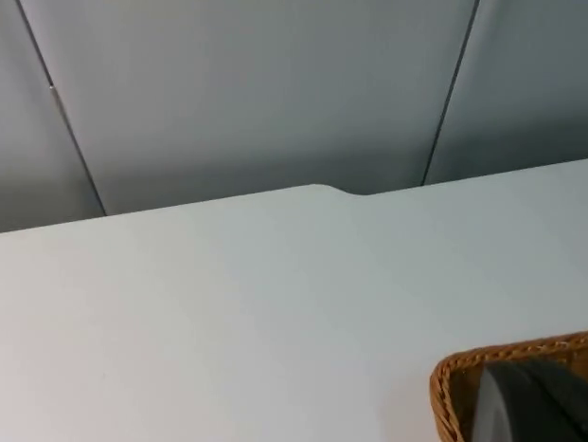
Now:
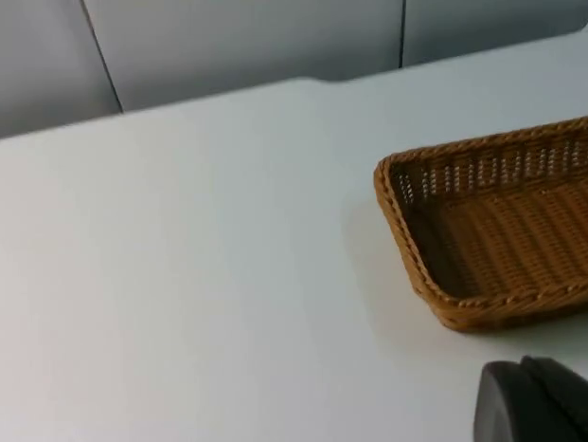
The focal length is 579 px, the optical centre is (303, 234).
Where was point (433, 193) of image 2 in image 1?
hidden
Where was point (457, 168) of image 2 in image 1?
hidden
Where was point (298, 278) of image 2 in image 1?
out of view
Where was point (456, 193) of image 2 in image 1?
hidden
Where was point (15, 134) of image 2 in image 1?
out of view
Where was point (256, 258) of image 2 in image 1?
out of view
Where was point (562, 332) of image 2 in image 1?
out of view
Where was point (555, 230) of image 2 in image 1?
out of view
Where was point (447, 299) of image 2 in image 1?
out of view
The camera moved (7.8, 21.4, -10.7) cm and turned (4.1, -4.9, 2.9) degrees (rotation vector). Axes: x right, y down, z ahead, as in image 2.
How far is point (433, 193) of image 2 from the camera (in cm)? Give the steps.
In image 1: hidden, so can't triangulate
Estimated depth ~ 57.0 cm
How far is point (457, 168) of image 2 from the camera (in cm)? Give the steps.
In image 1: hidden, so can't triangulate
Estimated depth ~ 55.9 cm
